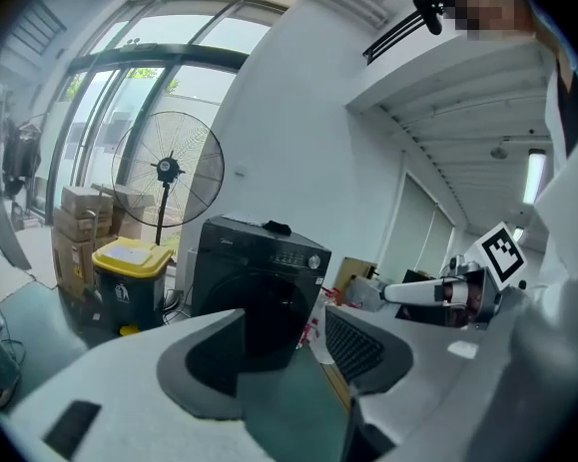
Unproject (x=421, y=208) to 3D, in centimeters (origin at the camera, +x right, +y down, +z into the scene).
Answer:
(259.8, -47.4, 241.3)

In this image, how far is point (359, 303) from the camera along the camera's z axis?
1.481m

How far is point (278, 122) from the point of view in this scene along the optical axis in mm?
1254

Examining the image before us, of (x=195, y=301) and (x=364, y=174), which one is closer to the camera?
(x=195, y=301)

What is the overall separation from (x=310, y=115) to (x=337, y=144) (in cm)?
41.3

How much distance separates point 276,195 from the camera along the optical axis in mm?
1367

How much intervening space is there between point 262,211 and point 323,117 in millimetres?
1197

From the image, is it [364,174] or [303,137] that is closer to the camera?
[303,137]

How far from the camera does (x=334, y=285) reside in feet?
5.709

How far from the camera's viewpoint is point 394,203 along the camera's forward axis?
1.899 metres

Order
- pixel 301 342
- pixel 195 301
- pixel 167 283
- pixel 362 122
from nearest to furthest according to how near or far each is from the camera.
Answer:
pixel 195 301
pixel 301 342
pixel 167 283
pixel 362 122

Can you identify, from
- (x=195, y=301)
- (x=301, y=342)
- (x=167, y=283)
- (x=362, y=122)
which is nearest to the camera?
(x=195, y=301)

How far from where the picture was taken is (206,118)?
1.312m

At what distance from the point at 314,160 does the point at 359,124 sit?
0.834 meters

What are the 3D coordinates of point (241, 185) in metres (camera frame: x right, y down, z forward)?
(-0.418, -0.408, 1.261)

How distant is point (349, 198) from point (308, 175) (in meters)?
0.553

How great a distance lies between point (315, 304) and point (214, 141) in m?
1.582

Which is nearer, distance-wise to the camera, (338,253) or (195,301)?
(195,301)

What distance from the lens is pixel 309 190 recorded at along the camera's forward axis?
1461 mm

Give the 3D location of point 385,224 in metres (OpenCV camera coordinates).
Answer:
(1.342, -0.106, 1.900)

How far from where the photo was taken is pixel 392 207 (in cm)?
190.2

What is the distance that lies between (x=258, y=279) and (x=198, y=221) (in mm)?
910

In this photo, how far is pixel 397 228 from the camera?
2.200 meters
